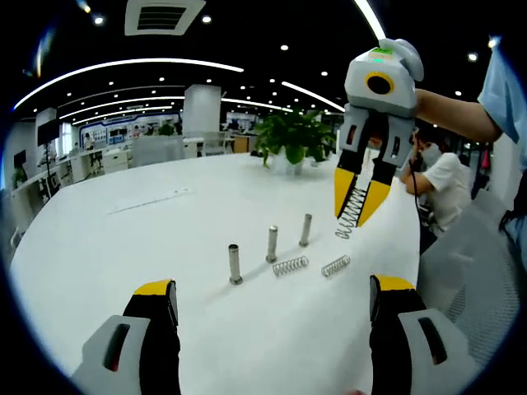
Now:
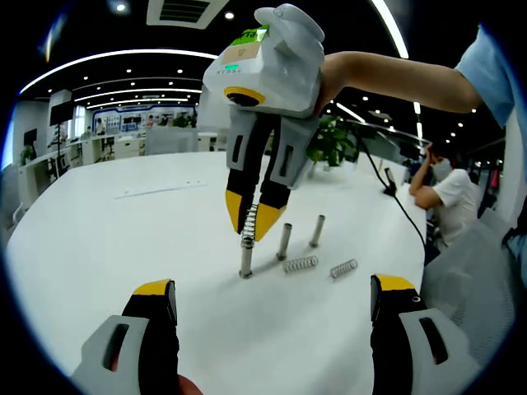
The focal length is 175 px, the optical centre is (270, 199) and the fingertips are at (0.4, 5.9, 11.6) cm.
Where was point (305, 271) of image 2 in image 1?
[296, 272]
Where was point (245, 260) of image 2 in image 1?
[234, 266]
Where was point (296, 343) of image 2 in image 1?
[291, 345]
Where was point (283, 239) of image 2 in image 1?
[271, 241]
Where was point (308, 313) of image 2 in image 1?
[301, 314]
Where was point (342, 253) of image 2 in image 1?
[332, 249]
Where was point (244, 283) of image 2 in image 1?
[236, 289]
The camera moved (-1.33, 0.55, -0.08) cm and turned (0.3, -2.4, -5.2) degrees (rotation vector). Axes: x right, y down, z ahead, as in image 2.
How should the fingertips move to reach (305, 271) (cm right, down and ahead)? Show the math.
In image 1: (296, 272)
Lens distortion: small
Corrected for the turn = (296, 272) rotated by (-0.3, 2.4, 5.2) degrees = (297, 276)
Parallax in x = 297 − 305 = -8 px, too small to triangulate
Estimated depth ≈ 23.6 cm
Right of the camera ≈ 5.1 cm
Down from the camera ≈ 10.6 cm
Offset = (right, down, depth) − fingertips = (5.1, 10.6, 23.6) − (0.4, 5.9, 11.6) = (4.7, 4.7, 12.0) cm
If I closed now, would that point be between the fingertips? no
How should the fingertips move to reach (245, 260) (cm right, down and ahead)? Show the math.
In image 1: (234, 266)
Lens distortion: small
Corrected for the turn = (234, 266) rotated by (-0.3, 2.4, 5.2) degrees = (236, 263)
Parallax in x = 236 − 245 = -9 px, too small to triangulate
Estimated depth ≈ 20.0 cm
Right of the camera ≈ -3.0 cm
Down from the camera ≈ 7.4 cm
Offset = (right, down, depth) − fingertips = (-3.0, 7.4, 20.0) − (0.4, 5.9, 11.6) = (-3.4, 1.5, 8.4) cm
If I closed now, would that point be between the fingertips? no
